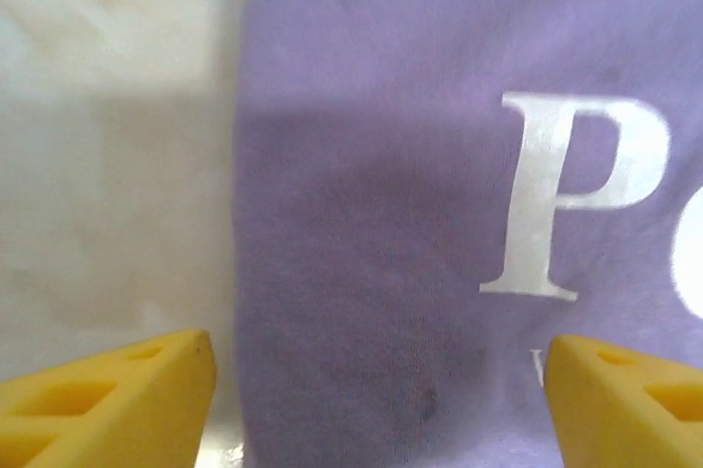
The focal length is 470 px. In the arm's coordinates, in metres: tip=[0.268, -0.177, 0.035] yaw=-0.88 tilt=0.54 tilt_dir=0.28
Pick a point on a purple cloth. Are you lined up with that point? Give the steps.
Purple cloth: pixel (510, 84)
Going straight down, the gripper lands at: (366, 337)
Error right in the picture ≈ 0.034 m
Error up in the picture ≈ 0.058 m
Picture right, in the arm's axes = (cos(yaw), sin(yaw)) = (cos(-0.88), sin(-0.88)) = (0.637, -0.771)
Picture up, in the arm's axes = (-sin(yaw), cos(yaw)) = (0.771, 0.637)
Move = error right × picture right + error up × picture up = 0.034 × (0.637, -0.771) + 0.058 × (0.771, 0.637) = (0.066, 0.011) m
Goal = tip + move = (0.268, -0.177) + (0.066, 0.011) = (0.334, -0.166) m
Distance to move = √(0.066² + 0.011²) = 0.067 m
Lined up (within 0.02 m)? 0.067 ≥ 0.02, so no
